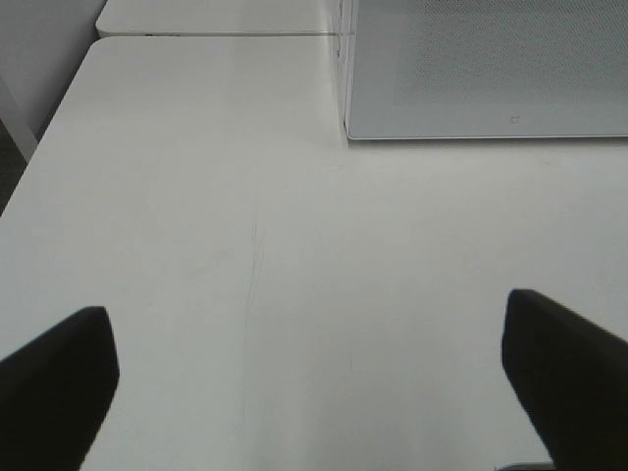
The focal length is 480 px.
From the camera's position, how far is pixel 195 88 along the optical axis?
621 millimetres

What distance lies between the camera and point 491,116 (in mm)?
514

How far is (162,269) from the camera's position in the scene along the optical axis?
0.438 metres

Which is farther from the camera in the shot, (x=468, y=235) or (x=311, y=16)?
(x=311, y=16)

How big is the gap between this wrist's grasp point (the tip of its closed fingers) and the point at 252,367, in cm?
27.4

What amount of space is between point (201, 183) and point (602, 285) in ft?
1.276

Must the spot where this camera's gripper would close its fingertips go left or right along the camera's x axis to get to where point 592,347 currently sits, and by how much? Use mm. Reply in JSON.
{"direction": "right", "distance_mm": 51}

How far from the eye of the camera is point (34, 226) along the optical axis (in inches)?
18.59

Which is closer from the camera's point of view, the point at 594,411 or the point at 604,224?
the point at 594,411

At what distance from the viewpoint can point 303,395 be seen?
0.362 m

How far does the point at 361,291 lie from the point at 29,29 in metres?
0.490

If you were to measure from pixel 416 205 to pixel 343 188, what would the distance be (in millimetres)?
76

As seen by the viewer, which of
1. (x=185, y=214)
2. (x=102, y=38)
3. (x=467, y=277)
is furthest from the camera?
(x=102, y=38)

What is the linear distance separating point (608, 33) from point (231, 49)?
0.454 m

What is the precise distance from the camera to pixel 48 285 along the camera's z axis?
427 millimetres

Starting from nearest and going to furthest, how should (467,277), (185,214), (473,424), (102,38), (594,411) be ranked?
(594,411) → (473,424) → (467,277) → (185,214) → (102,38)

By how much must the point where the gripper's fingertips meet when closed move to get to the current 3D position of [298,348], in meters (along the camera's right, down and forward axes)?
(-0.011, 0.076, 0.266)

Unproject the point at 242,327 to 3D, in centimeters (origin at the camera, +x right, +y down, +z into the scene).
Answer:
(-5.7, 9.3, 40.0)

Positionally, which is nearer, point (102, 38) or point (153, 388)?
point (153, 388)

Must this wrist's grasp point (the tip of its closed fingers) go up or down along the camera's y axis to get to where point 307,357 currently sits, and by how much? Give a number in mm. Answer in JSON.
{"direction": "down", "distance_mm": 81}

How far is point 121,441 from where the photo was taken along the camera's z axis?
0.342m

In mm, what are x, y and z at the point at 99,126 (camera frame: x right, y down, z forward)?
(-249, -103, 572)

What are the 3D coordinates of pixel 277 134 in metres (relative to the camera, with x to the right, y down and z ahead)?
(-0.041, -0.092, 0.560)

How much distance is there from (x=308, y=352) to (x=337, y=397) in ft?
0.136

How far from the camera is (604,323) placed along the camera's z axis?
39.9 centimetres

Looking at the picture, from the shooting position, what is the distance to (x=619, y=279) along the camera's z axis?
42.7 cm

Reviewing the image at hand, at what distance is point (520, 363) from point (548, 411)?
0.041ft
